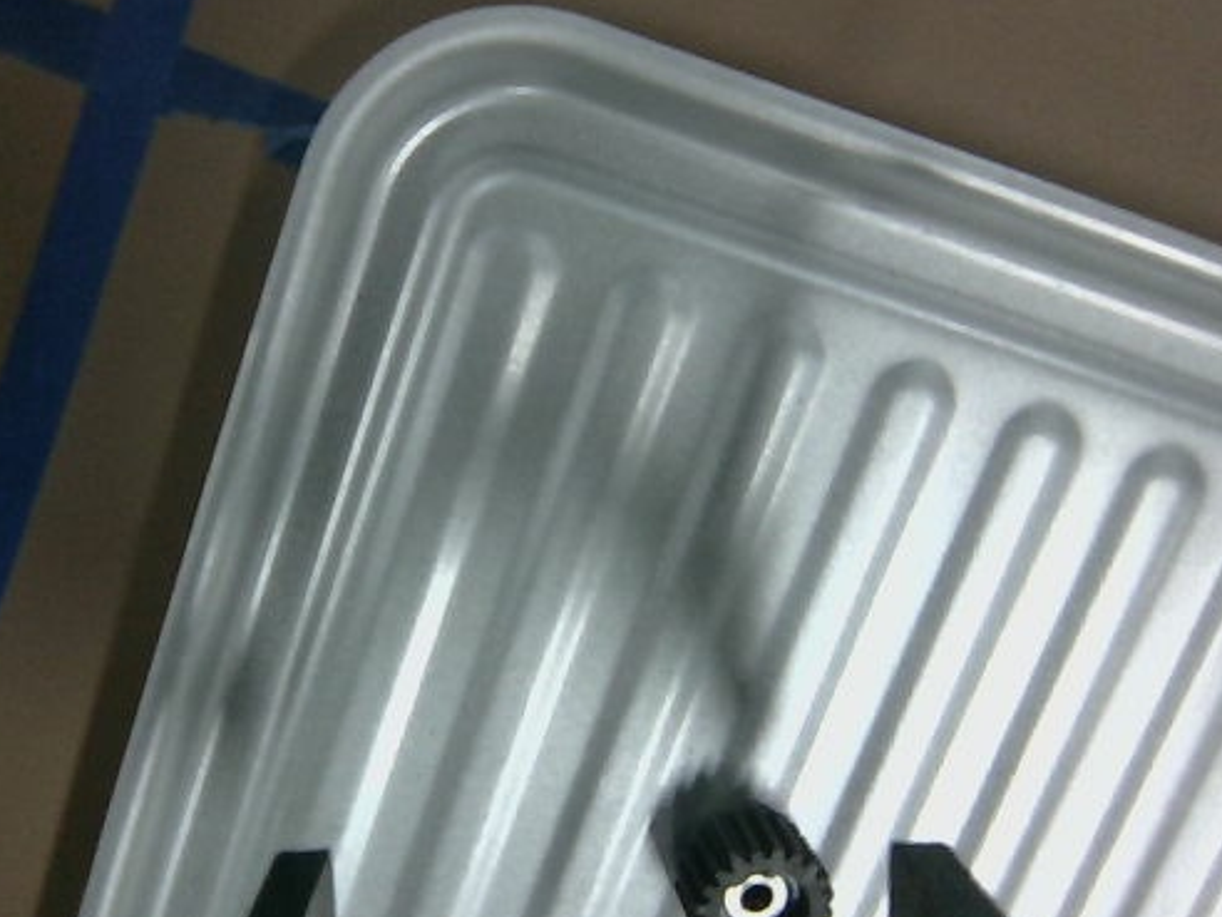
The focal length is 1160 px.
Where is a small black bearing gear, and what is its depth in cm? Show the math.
Location: (751, 880)
Edges: (689, 913), (818, 861)
Apparent span = sqrt((818 - 689)^2 + (913 - 861)^2) = 139 px
Real span ≈ 2.0 cm
Distance = focal length * real span / apparent span = 1160 * 2.0 / 139 = 16.7 cm
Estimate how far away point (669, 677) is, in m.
0.173
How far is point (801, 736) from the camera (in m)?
0.175
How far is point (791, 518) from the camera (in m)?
0.168
